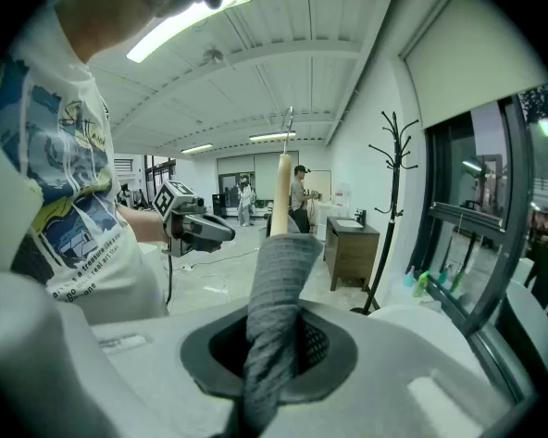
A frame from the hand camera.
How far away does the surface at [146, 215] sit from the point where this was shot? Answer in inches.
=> 10.0
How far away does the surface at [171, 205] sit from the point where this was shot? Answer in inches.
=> 9.3
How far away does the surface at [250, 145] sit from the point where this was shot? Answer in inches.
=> 183.9
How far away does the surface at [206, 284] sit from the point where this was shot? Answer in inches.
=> 64.6
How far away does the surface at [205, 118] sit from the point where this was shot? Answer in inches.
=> 106.3
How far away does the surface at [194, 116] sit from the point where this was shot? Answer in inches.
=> 97.1
